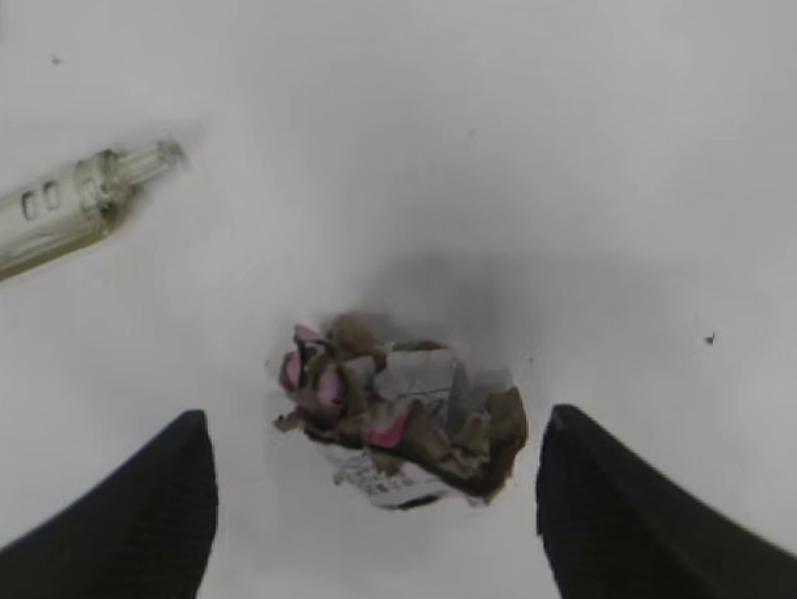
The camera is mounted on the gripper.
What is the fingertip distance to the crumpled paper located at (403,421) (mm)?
9 millimetres
